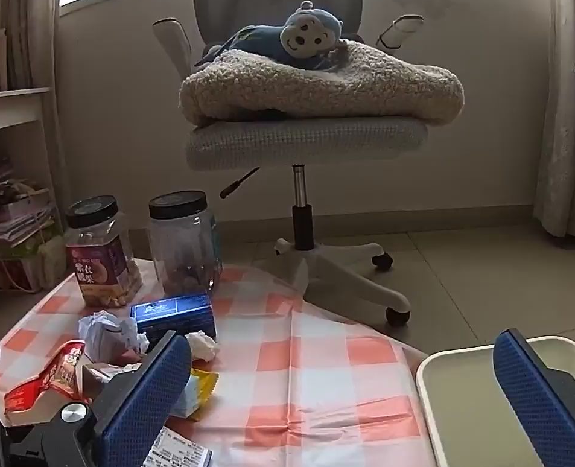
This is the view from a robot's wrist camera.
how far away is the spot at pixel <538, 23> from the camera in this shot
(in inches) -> It's about 43in away.
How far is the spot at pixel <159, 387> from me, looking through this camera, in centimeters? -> 9cm.
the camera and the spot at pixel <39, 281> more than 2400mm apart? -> No.
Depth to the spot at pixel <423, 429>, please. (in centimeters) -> Somewhere near 30cm.
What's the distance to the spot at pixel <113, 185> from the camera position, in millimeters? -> I'd estimate 1417mm.
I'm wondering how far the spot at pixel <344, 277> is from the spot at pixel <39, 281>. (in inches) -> They're about 46in apart.
